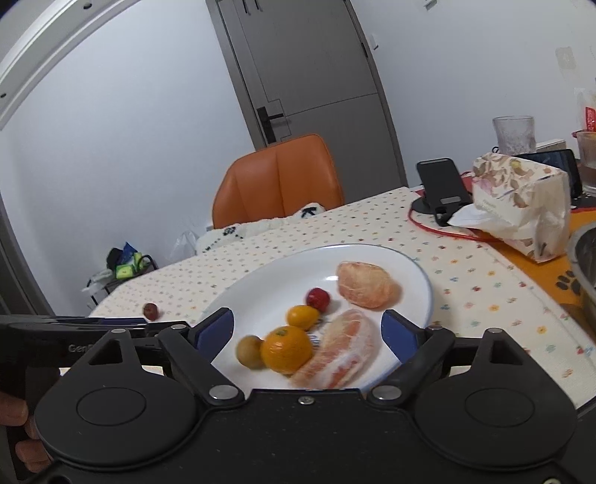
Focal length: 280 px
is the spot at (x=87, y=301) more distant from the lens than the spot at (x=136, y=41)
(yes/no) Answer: Yes.
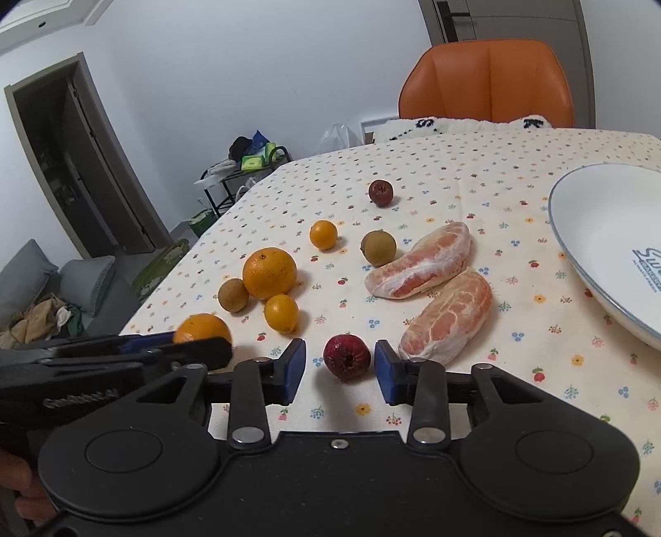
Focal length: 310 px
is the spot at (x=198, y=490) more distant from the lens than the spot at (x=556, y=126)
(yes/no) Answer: No.
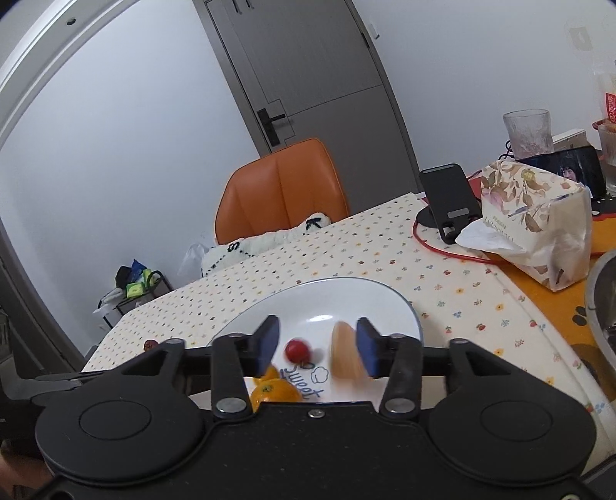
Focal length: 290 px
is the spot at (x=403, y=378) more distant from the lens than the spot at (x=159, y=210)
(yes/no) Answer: No.
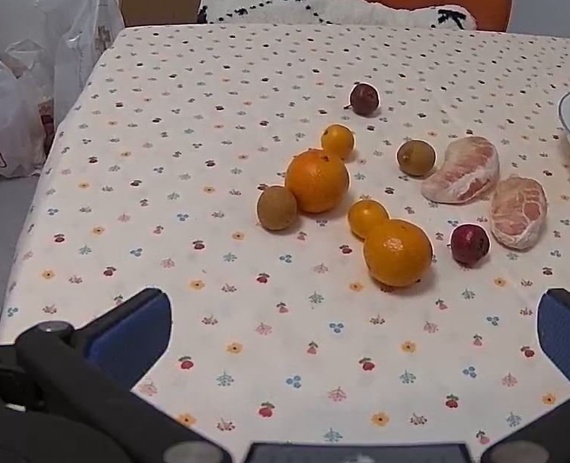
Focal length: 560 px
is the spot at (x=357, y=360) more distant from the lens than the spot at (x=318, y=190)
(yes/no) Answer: No.
